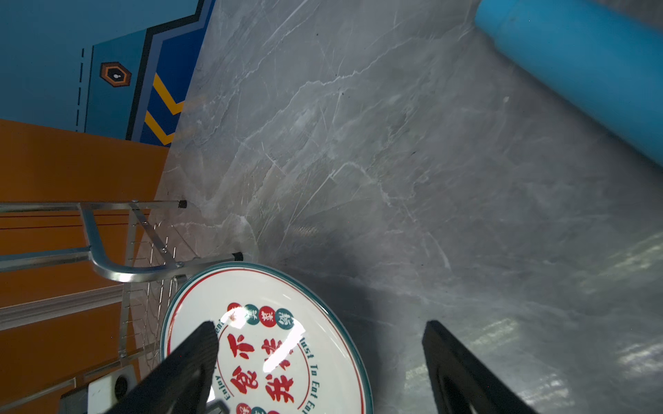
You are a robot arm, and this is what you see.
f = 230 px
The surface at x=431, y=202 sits 6.8 inches from the camera.
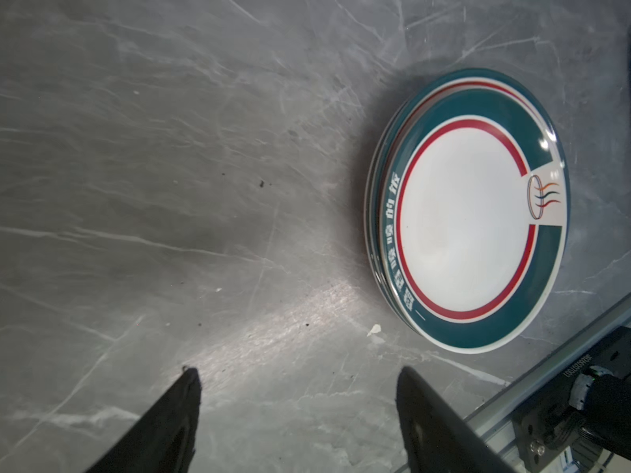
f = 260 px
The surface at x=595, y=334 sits 12.8 inches from the camera.
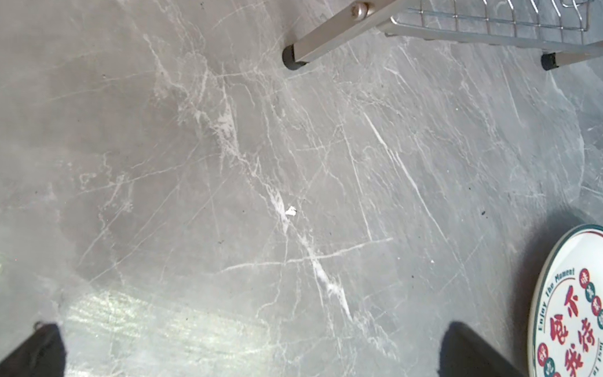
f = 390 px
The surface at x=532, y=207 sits 16.1 inches from the camera.
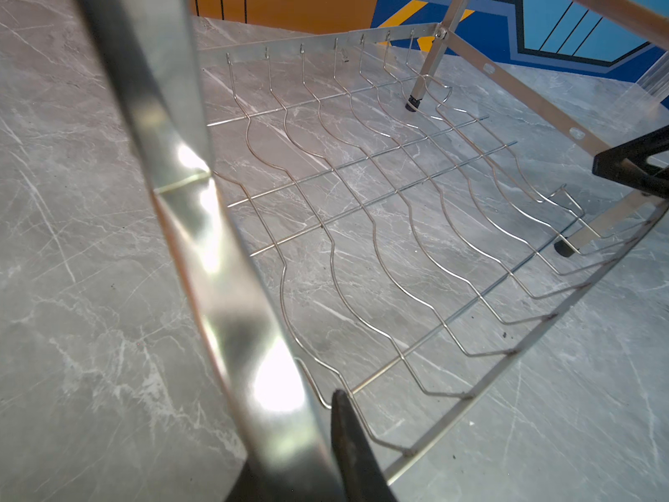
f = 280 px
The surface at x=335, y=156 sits 11.5 inches from the camera.
